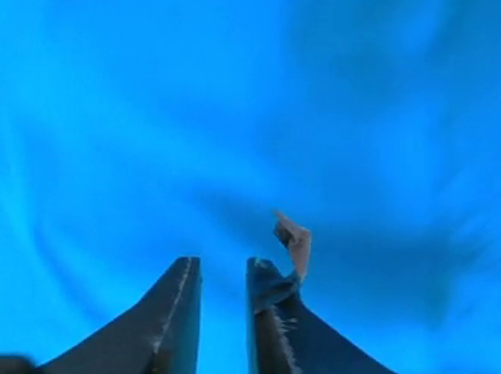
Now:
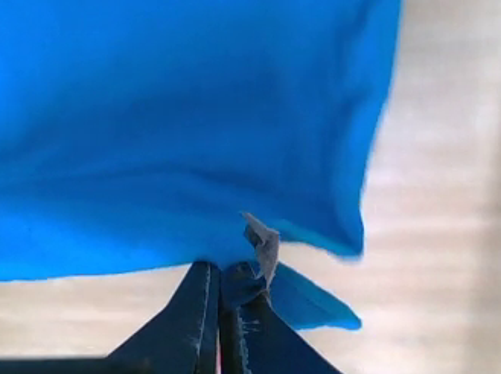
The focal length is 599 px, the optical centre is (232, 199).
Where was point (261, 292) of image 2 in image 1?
on the gripper
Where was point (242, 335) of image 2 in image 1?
on the gripper
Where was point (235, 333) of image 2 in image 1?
on the gripper
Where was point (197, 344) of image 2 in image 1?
on the gripper
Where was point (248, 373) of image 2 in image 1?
on the gripper
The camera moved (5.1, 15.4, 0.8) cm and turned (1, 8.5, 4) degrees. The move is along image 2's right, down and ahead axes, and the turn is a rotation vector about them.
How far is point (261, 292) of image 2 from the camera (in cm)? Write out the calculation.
Same point in image 1: it moves with the camera, so can't triangulate
Estimated depth ≈ 11.7 cm
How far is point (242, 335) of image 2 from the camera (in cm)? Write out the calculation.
Same point in image 1: it moves with the camera, so can't triangulate
Estimated depth ≈ 9.4 cm
